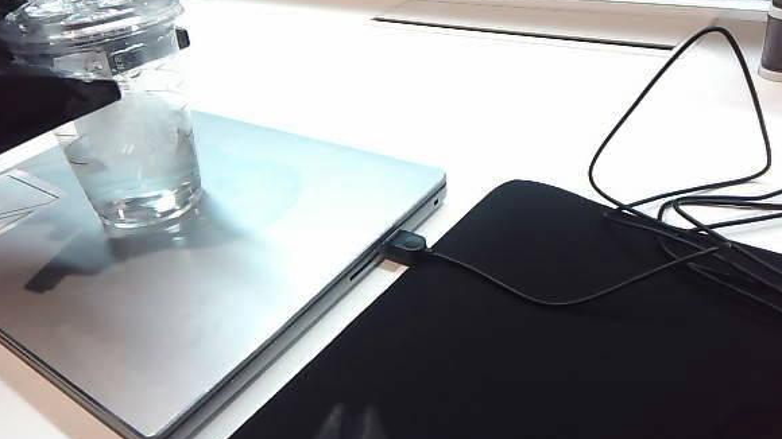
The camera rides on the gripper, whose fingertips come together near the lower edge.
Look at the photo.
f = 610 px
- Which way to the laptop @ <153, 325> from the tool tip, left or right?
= left
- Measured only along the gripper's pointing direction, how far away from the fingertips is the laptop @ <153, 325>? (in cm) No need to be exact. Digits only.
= 16
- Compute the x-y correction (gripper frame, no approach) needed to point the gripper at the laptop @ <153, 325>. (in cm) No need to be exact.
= left 12 / down 13
